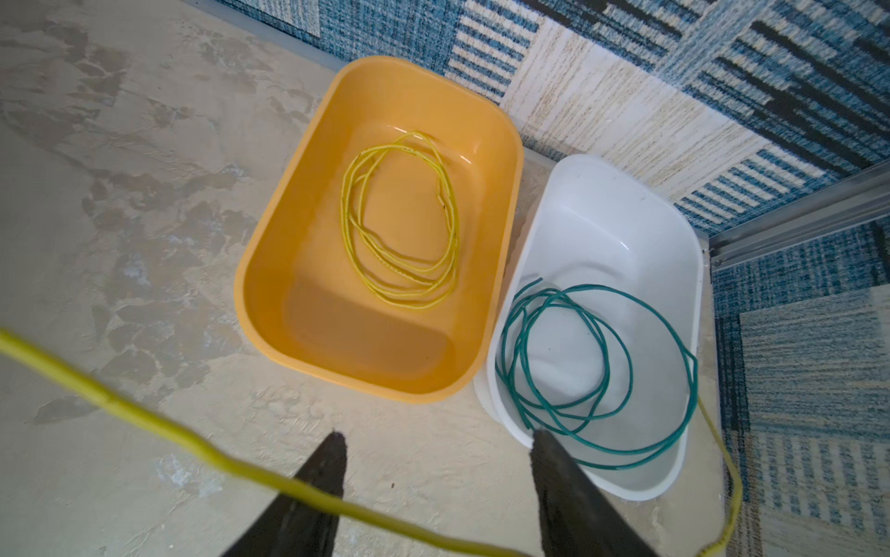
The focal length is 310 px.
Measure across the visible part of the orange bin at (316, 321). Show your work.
True size ≈ 16.4 cm
Opposite edges: (276, 190), (504, 266)
Apparent size = √((504 − 276)² + (266 − 190)²) = 240 px
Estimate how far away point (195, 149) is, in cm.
26.8
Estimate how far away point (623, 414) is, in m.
0.273
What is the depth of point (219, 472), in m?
0.210
